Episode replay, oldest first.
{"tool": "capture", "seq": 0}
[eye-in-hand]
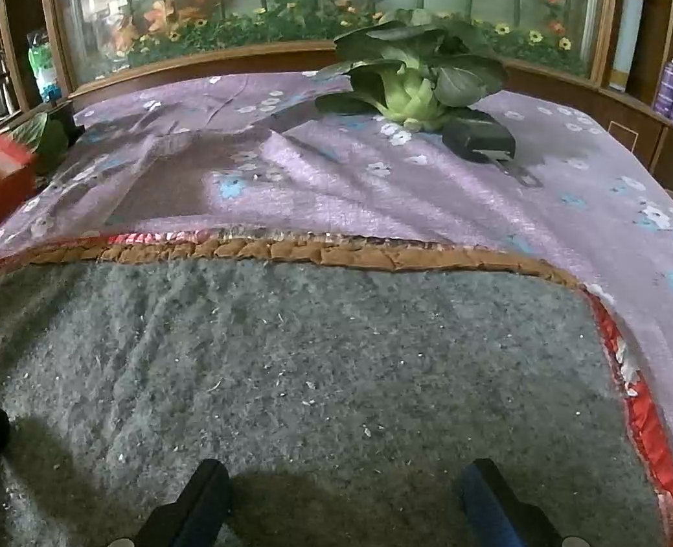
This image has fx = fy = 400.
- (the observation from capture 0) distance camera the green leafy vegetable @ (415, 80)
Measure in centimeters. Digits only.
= 32.4
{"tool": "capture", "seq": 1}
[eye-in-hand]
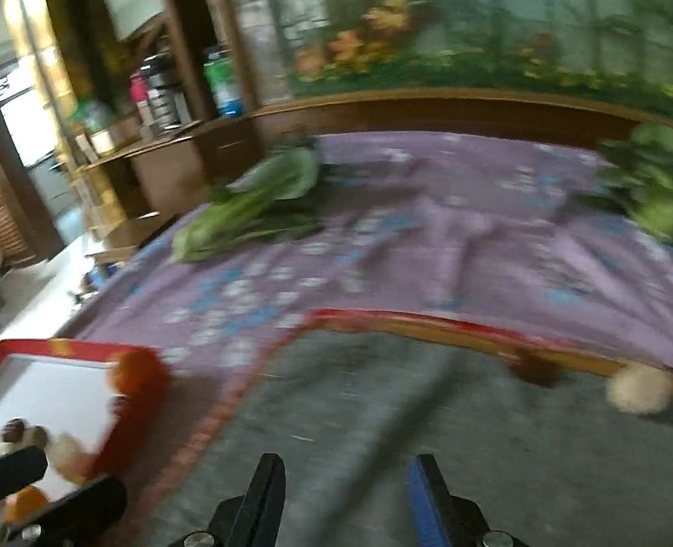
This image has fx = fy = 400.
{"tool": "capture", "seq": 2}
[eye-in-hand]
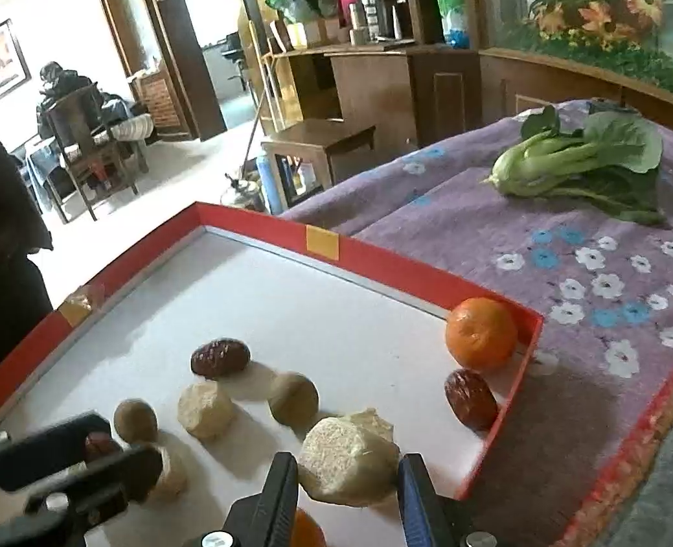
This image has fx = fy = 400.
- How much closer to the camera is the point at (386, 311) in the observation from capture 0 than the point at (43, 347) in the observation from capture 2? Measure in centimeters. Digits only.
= 5.5
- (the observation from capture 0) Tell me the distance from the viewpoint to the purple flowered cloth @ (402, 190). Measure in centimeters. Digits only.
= 25.0
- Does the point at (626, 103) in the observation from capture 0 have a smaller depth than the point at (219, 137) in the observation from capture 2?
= Yes
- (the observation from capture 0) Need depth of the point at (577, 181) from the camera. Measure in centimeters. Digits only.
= 29.1
